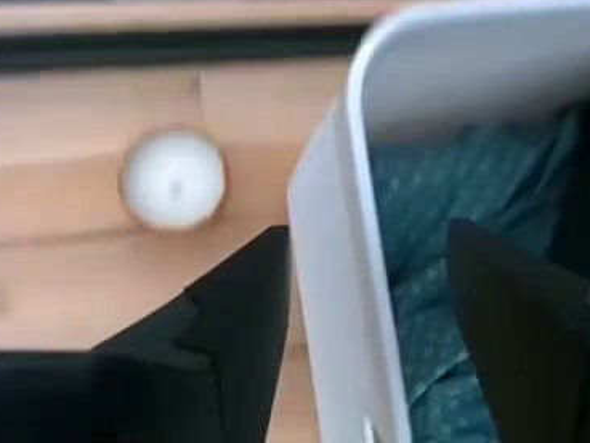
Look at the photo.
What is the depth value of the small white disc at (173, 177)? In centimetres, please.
28.2
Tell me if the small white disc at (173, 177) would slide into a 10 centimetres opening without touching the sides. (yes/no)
yes
